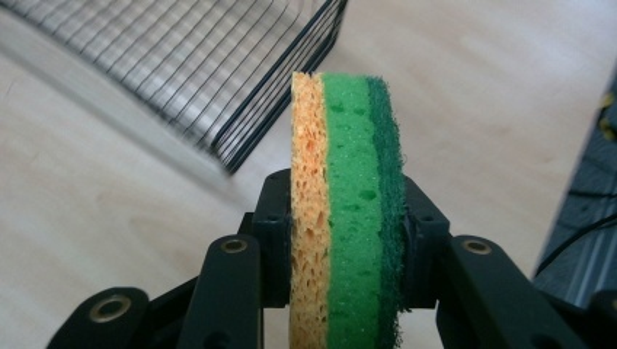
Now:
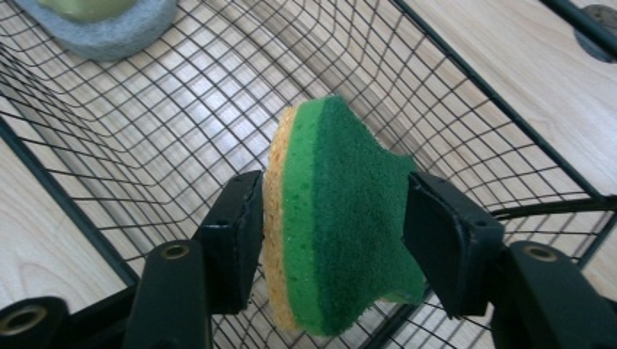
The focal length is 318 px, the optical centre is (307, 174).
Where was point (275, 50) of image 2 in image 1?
out of view
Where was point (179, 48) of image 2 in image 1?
out of view
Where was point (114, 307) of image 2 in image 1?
on the gripper
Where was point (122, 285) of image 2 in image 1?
[73, 118]
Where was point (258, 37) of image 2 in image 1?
out of view
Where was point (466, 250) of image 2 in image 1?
on the gripper
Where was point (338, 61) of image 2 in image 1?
out of view
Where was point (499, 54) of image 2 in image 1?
out of view
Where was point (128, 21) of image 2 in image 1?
out of view
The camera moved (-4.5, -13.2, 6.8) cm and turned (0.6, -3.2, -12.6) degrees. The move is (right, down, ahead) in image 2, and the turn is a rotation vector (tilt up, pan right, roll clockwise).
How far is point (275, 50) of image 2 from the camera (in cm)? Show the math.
In image 1: out of view, so can't triangulate
Estimated depth ≈ 20.5 cm
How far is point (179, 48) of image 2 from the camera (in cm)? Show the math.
In image 1: out of view, so can't triangulate
Estimated depth ≈ 20.0 cm
